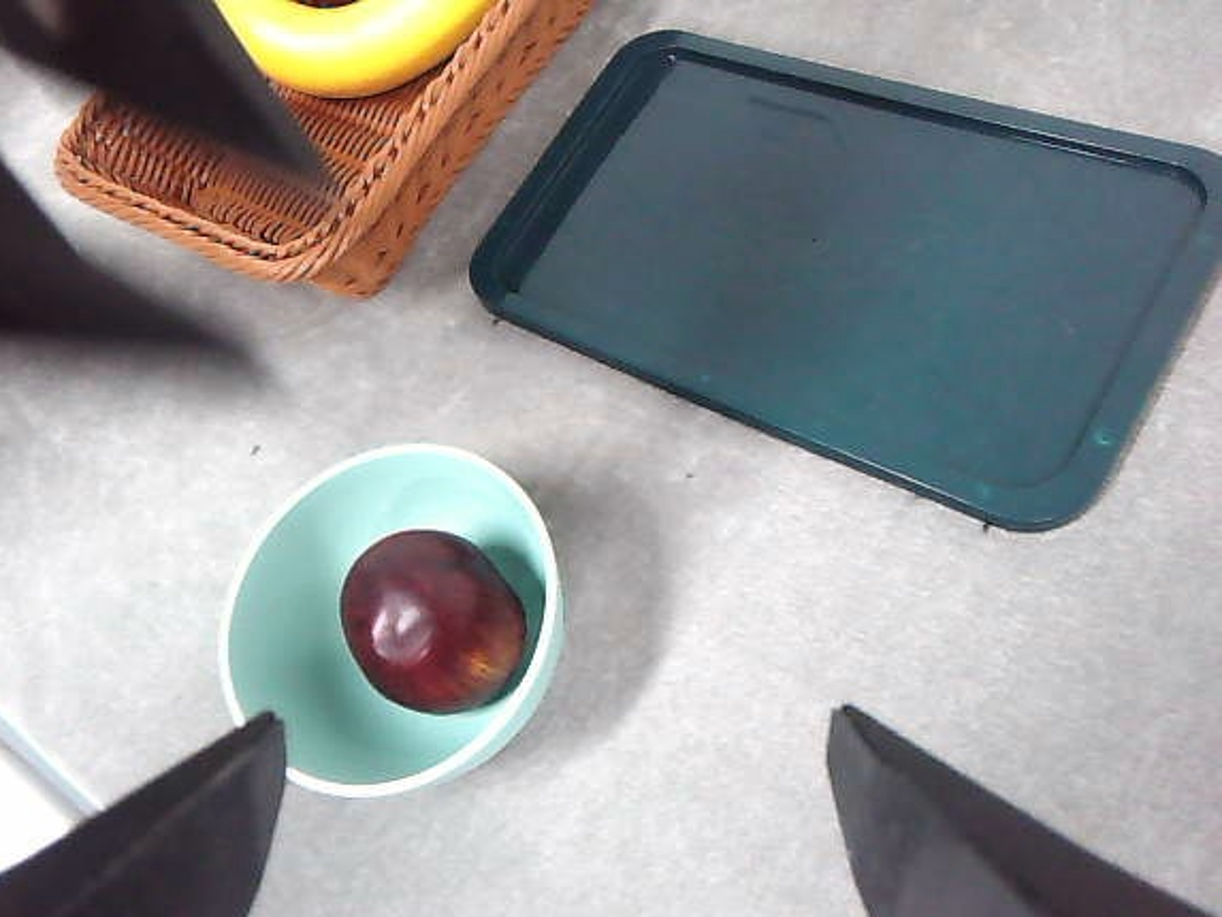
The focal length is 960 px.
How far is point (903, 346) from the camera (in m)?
0.35
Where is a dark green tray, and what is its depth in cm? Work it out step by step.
Pixel: (860, 267)
Endpoints: (570, 120), (1169, 367)
Span in the image = sqrt((1169 - 570)^2 + (367 - 120)^2) = 648 px
True span: about 26.9 cm
Distance = focal length * true span / span in the image = 960 * 26.9 / 648 = 39.9 cm
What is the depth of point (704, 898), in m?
0.30
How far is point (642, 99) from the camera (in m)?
0.44
